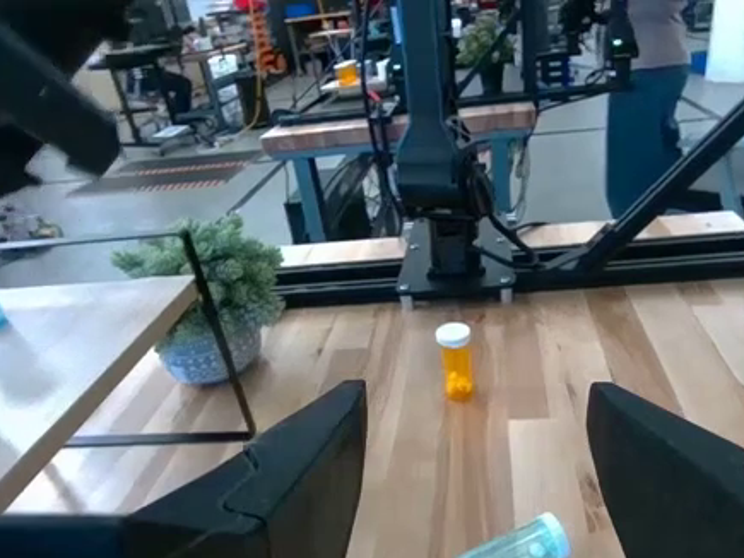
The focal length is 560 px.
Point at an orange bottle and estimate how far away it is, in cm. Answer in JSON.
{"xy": [452, 334], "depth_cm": 43.6}
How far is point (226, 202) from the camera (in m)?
3.56
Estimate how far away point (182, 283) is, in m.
0.36
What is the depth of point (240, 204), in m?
3.52
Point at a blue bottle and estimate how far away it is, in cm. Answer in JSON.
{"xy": [531, 548], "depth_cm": 31.5}
